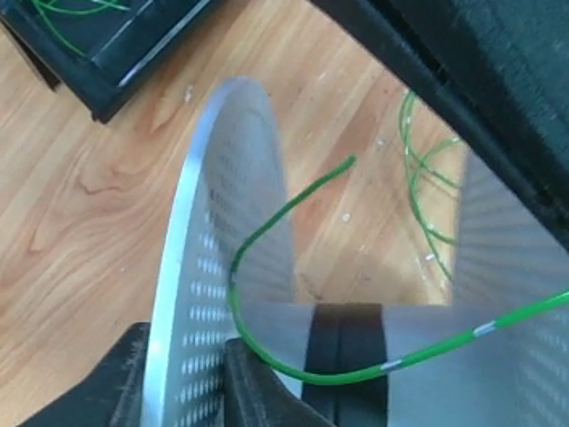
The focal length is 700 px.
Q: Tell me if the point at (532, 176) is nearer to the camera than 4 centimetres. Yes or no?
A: no
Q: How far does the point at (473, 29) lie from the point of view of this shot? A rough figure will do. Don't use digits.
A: eight centimetres
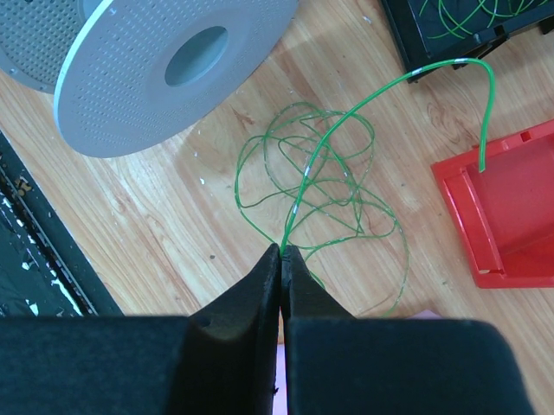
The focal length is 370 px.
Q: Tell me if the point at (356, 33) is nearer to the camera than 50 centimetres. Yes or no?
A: yes
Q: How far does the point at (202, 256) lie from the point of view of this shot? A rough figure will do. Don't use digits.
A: thirty-seven centimetres
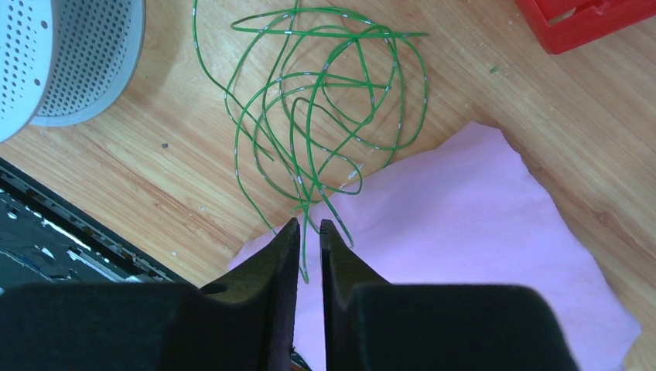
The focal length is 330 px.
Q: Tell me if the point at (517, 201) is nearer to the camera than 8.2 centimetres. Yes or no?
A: no
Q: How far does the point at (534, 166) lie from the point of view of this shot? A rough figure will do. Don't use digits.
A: twenty-one centimetres
